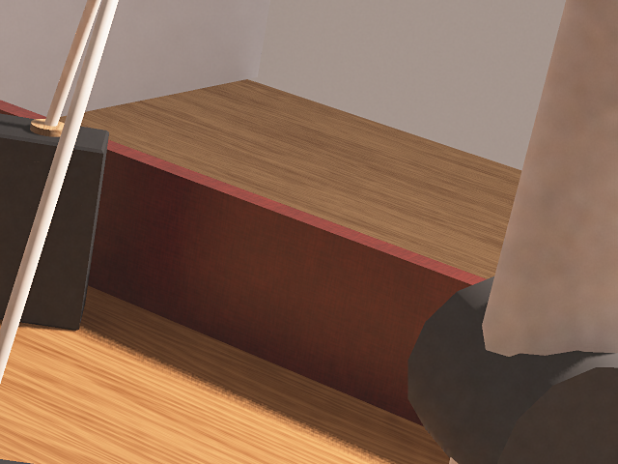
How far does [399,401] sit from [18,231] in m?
0.30

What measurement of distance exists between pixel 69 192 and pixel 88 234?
0.03 m

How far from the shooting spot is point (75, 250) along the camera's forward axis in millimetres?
1247

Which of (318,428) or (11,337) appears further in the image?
(318,428)

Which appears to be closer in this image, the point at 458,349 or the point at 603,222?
the point at 603,222

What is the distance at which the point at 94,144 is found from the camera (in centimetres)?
123.3

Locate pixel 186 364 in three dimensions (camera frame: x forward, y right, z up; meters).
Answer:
(1.247, -0.087, -0.095)

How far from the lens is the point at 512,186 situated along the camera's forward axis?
16.684 feet

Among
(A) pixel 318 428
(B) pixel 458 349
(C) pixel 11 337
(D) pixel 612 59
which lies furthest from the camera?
(A) pixel 318 428

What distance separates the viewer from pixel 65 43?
4.87 m

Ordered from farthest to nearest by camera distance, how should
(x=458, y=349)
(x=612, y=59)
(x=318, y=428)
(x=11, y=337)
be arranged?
(x=318, y=428) → (x=11, y=337) → (x=458, y=349) → (x=612, y=59)

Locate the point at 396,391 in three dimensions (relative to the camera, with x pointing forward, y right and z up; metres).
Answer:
(1.224, 0.061, -0.112)

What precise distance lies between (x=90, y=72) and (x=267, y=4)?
4.71m

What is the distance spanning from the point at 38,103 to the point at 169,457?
383.6 centimetres

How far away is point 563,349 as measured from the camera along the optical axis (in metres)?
0.81

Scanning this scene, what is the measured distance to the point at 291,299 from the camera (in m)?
1.26

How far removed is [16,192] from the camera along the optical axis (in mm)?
1231

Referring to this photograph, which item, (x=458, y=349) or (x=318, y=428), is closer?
(x=458, y=349)

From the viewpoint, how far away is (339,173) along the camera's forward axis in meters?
4.91

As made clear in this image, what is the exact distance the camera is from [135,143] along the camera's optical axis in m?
4.84

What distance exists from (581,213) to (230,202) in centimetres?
51.2

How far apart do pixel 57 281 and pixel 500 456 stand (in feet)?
1.76

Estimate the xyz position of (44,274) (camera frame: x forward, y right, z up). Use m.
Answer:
(1.253, -0.190, -0.030)
